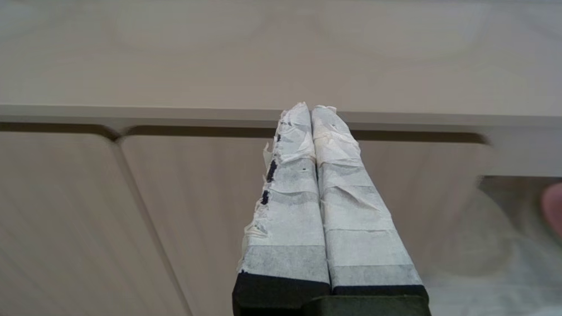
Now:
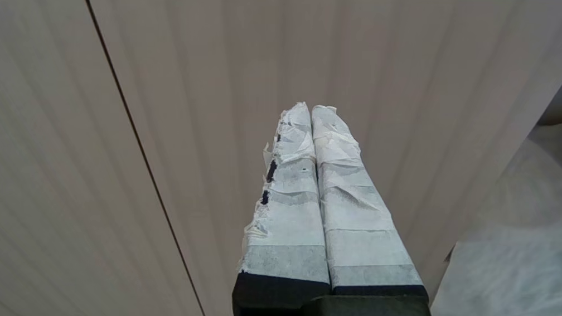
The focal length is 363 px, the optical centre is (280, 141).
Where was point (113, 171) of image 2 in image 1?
[128, 246]
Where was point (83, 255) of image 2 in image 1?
[100, 301]
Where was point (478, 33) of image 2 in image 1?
[400, 167]
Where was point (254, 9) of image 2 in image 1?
[235, 153]
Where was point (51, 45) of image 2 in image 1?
[86, 171]
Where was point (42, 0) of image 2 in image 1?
[81, 147]
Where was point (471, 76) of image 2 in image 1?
[399, 191]
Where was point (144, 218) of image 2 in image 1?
[152, 276]
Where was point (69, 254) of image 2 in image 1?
[88, 300]
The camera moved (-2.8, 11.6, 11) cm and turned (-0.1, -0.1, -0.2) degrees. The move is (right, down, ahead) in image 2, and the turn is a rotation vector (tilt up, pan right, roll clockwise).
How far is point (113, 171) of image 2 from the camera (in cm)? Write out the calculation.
In image 1: (128, 246)
Lens distortion: small
Corrected for the turn = (128, 246) rotated by (0.1, 0.1, 0.2) degrees = (128, 245)
Disparity in y = 245 - 171 = 74 px
Pixels from centre = 245 - 141 = 104 px
Depth = (focal length * move down - pixels from centre * move ahead) / disparity = (363 * 11.6 - 104 * 11) / 74 = (4210.8 - 1144) / 74 = 3066.8 / 74 = 41.4 cm
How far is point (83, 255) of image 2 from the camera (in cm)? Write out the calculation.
In image 1: (100, 301)
Lens distortion: small
Corrected for the turn = (100, 301) rotated by (0.1, 0.1, 0.2) degrees = (100, 299)
Disparity in y = 299 - 255 = 44 px
Pixels from centre = 299 - 141 = 158 px
Depth = (focal length * move down - pixels from centre * move ahead) / disparity = (363 * 11.6 - 158 * 11) / 44 = (4210.8 - 1738) / 44 = 2472.8 / 44 = 56.2 cm
